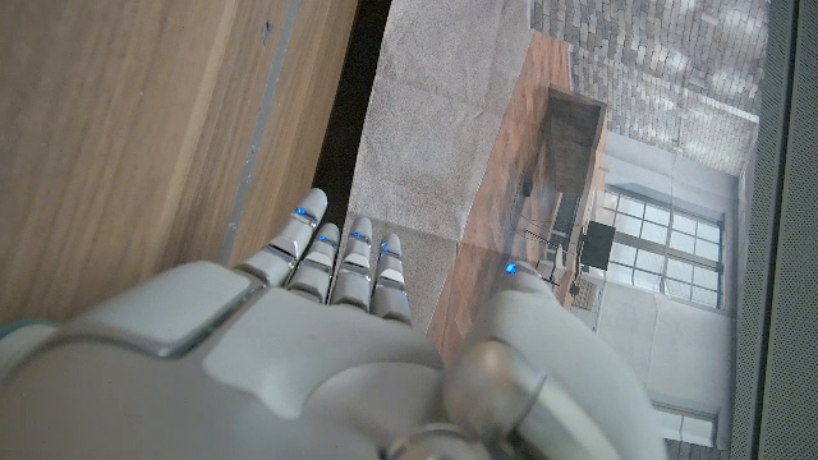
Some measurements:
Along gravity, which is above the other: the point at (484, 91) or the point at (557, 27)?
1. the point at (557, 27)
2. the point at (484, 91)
1
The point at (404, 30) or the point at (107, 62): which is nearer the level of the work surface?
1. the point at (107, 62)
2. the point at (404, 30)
1
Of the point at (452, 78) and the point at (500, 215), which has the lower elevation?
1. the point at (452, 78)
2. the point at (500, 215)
1
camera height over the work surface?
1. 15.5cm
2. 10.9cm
2
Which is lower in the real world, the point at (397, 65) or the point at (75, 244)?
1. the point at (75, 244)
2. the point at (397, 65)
1
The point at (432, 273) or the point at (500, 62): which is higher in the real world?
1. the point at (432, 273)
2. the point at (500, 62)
2
